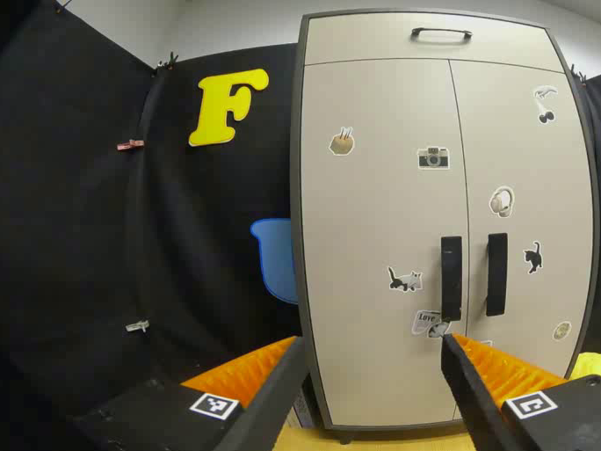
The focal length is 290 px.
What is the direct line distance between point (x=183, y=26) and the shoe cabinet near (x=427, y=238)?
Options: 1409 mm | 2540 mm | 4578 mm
1409 mm

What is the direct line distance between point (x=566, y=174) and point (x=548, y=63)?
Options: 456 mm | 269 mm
269 mm

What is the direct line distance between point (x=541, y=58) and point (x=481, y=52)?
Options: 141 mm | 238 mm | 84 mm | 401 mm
141 mm

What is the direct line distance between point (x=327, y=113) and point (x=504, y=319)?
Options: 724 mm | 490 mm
490 mm

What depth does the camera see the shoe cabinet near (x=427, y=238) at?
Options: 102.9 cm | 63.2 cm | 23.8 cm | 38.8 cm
38.8 cm

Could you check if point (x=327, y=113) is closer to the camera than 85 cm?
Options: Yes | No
Yes

